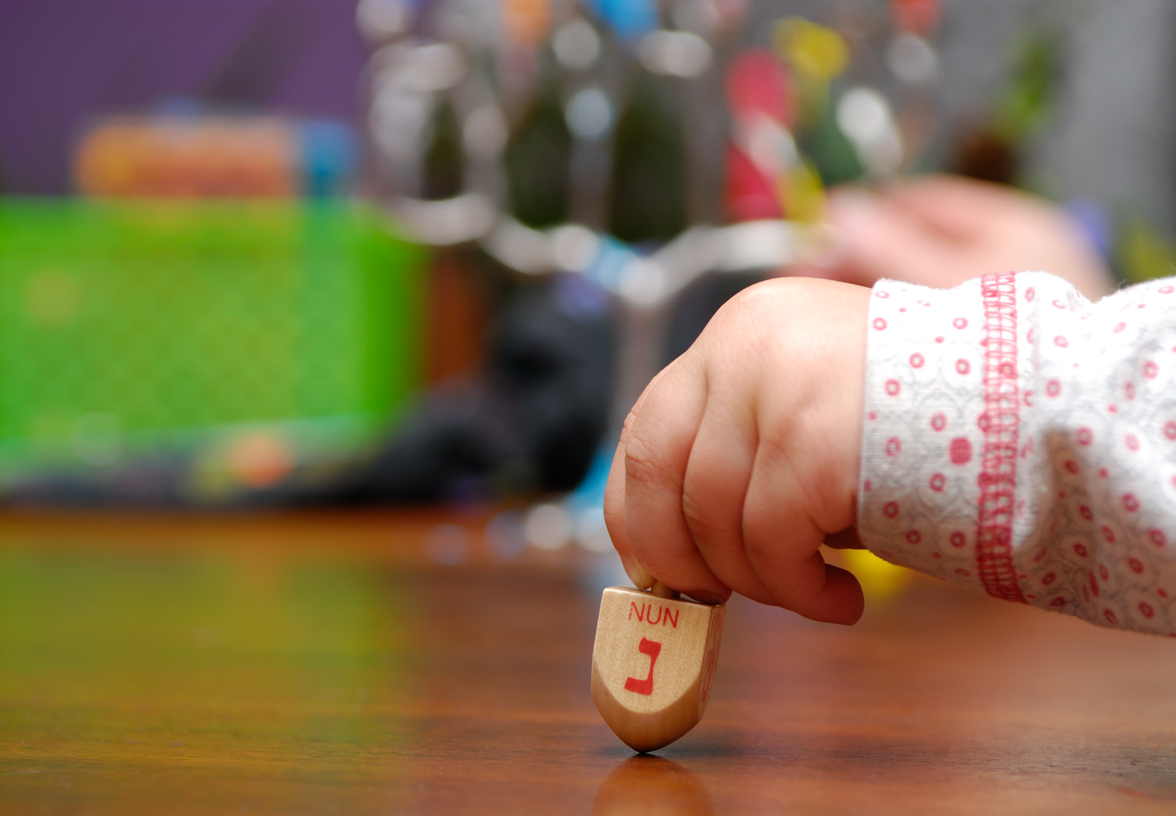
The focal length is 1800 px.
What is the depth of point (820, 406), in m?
0.321
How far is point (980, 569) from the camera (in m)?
0.321
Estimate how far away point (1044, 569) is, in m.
0.323
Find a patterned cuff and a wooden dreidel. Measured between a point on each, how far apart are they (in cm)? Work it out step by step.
Patterned cuff: pixel (940, 432), depth ≈ 31.9 cm
Wooden dreidel: pixel (654, 663), depth ≈ 32.6 cm
Difference in the image plane ≈ 6.5 cm
Depth difference = 32.6 − 31.9 = 0.7 cm
Distance = √(difference in the image plane² + depth difference²) = √(6.5² + 0.7²) = 6.5 cm
